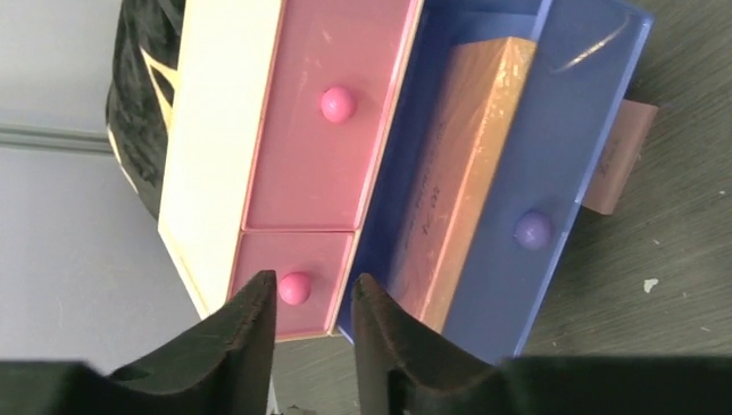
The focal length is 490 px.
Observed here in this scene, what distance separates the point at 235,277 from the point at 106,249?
0.62m

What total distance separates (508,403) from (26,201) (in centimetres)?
89.4

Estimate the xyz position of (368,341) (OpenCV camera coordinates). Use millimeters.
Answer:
(0, 27, 97)

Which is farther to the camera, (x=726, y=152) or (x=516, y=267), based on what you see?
(x=726, y=152)

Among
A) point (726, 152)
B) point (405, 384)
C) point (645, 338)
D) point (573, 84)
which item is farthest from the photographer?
point (645, 338)

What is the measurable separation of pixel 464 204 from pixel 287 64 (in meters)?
0.11

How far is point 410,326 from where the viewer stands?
0.10m

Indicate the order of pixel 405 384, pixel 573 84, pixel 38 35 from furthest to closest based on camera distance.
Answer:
1. pixel 38 35
2. pixel 573 84
3. pixel 405 384

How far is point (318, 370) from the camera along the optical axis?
0.64 m

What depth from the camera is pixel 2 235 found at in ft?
2.28

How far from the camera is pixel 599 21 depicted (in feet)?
0.75

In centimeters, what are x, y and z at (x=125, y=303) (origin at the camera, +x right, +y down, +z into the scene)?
(-38.8, 15.4, 75.5)

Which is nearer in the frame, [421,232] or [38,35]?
[421,232]

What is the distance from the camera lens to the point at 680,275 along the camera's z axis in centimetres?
31.0

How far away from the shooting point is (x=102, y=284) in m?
0.75

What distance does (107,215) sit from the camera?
0.80 metres

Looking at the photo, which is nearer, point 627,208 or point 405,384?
point 405,384

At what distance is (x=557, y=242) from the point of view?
274 mm

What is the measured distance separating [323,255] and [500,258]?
4.09 inches

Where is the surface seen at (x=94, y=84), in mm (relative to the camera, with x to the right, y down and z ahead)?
(-428, -194, 745)

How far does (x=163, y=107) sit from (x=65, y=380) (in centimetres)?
58.1

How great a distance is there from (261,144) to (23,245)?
66.3 cm

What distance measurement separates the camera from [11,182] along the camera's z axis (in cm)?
73.6
